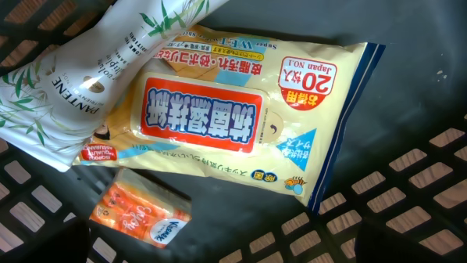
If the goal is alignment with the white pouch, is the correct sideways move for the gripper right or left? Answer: left
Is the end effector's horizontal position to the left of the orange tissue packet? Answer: no
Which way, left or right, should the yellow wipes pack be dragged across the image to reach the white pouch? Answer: left
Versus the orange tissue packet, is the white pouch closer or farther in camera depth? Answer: closer
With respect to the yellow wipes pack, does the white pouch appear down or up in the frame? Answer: up
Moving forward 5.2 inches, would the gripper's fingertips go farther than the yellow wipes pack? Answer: yes
